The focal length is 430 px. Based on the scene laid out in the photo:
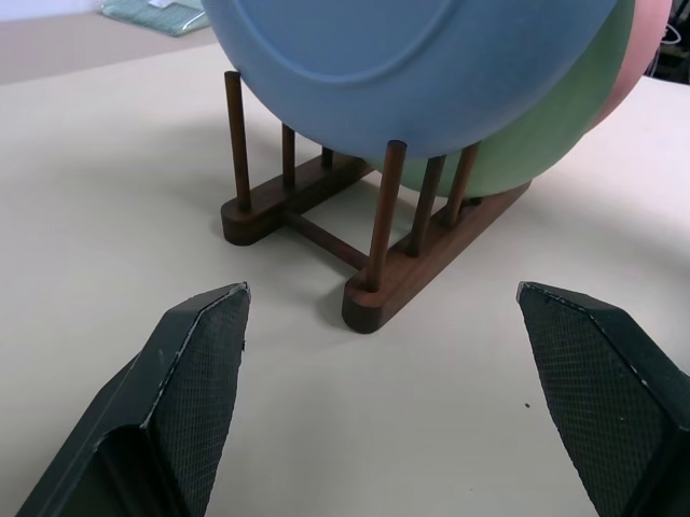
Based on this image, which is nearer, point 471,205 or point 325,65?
point 325,65

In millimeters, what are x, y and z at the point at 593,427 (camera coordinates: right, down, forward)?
(43, 29, 73)

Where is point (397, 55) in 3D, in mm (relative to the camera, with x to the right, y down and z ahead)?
(18, -70, 145)

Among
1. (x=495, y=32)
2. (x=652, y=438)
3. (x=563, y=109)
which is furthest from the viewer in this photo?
(x=563, y=109)

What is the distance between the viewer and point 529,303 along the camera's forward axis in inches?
3.82

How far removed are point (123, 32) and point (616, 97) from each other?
582 mm

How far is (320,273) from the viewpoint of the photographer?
0.242 m

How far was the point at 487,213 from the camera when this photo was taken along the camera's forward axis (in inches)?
10.96

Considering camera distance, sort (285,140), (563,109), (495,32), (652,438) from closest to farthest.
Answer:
1. (652,438)
2. (495,32)
3. (563,109)
4. (285,140)

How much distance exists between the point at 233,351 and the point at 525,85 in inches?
5.12

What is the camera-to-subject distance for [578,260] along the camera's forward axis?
0.268 metres

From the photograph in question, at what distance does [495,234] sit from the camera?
282 millimetres

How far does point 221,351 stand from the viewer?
0.272 ft

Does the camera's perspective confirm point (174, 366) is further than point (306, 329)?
No

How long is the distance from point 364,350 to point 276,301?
54 mm

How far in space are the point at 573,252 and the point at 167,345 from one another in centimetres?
27.1

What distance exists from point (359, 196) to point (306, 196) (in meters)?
0.043

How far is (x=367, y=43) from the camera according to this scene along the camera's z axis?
150 mm

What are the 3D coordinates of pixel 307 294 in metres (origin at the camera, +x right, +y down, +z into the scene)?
(-0.019, 0.019, 0.229)

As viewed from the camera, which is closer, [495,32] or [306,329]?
[495,32]

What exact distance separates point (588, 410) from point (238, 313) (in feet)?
0.234

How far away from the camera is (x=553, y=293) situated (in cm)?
8.8

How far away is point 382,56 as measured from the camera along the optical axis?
0.488 feet
